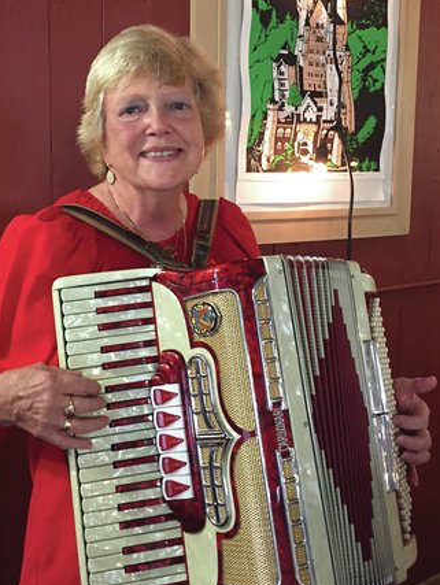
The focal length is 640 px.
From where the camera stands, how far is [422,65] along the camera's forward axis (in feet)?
7.27

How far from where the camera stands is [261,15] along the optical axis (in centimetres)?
179

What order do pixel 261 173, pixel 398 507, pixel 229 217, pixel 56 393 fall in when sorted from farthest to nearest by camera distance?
1. pixel 261 173
2. pixel 229 217
3. pixel 398 507
4. pixel 56 393

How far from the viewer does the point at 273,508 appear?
0.90 meters

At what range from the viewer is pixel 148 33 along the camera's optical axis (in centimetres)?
117

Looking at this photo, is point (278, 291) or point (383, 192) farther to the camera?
point (383, 192)

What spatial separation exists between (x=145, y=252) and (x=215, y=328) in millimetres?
282

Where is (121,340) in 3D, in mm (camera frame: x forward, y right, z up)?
(919, -141, -68)

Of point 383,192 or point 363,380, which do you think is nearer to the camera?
point 363,380

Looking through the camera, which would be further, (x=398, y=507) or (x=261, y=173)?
(x=261, y=173)

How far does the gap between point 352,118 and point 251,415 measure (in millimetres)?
1425

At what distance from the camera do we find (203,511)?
3.00ft

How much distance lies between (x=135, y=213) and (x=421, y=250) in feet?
4.67

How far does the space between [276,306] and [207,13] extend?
42.8 inches

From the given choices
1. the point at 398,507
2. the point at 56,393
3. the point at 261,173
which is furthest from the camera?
the point at 261,173

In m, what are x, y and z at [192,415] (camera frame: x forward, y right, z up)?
(0.92, -0.04, -0.17)

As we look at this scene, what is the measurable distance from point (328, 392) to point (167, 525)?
0.30 meters

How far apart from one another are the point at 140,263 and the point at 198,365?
0.31m

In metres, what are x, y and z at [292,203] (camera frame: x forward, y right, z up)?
(1.99, 0.23, 0.28)

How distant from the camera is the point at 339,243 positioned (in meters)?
2.11

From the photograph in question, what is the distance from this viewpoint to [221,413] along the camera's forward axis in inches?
35.8

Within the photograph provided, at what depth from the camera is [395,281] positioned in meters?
2.28

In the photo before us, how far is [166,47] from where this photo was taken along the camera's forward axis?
3.82 feet
